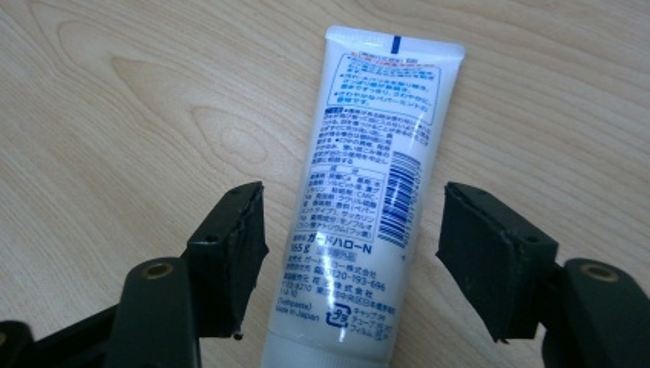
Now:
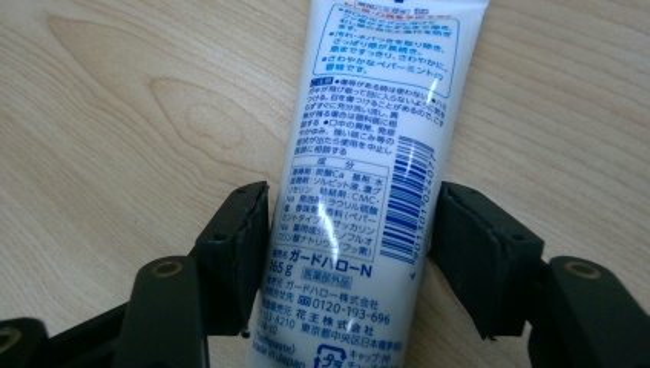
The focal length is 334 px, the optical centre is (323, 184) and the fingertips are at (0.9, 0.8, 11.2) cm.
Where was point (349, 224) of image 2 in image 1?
[354, 214]
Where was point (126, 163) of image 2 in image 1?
[168, 173]
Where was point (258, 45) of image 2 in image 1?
[281, 83]
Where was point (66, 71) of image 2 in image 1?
[123, 99]
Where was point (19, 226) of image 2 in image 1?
[73, 223]
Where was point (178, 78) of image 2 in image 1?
[215, 107]
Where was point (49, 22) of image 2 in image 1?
[113, 61]
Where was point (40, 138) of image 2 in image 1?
[97, 152]
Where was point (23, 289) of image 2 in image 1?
[72, 276]
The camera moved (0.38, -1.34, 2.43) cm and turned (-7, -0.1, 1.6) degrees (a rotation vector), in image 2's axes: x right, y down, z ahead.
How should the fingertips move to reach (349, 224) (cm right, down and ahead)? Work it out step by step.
In image 1: (354, 214)
Lens distortion: small
With the camera's turn undone = (354, 214) rotated by (7, 0.1, -1.6) degrees = (355, 172)
Disparity in y = 172 - 224 = -52 px
Pixels from centre = 172 - 184 = -12 px
Depth = (focal length · move down - pixels from centre · move ahead) / disparity = (334 · (-1.34) - (-12) · 2.43) / (-52) = (-447.56 - (-29.16)) / (-52) = -418.4 / (-52) = 8.0 cm
Right of the camera = (x - centre x) · depth / focal length = (349 - 323) · 8.0 / 334 = 0.6 cm
Down from the camera = (y - centre y) · depth / focal length = (224 - 184) · 8.0 / 334 = 1.0 cm
From the fingertips = (right, down, depth) - fingertips = (0.6, 1.0, 8.0) - (0.9, 0.8, 11.2) = (-0.3, 0.2, -3.2) cm
Between the fingers? maybe
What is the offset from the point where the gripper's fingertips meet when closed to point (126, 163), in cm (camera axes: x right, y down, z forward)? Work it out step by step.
In image 1: (168, 173)
Lens distortion: small
With the camera's turn undone = (168, 173) rotated by (7, 0.1, -1.6) degrees = (166, 136)
Disparity in x = 166 - 126 = 40 px
Pixels from centre = 166 - 323 = -157 px
Depth = (focal length · move right - pixels from centre · move ahead) / disparity = (334 · 0.38 - (-157) · 2.43) / 40 = (126.92 - (-381.51)) / 40 = 508.43 / 40 = 12.7 cm
Right of the camera = (x - centre x) · depth / focal length = (126 - 323) · 12.7 / 334 = -7.5 cm
Down from the camera = (y - centre y) · depth / focal length = (163 - 184) · 12.7 / 334 = -0.8 cm
From the fingertips = (right, down, depth) - fingertips = (-7.5, -0.8, 12.7) - (0.9, 0.8, 11.2) = (-8.4, -1.6, 1.5) cm
Between the fingers? no
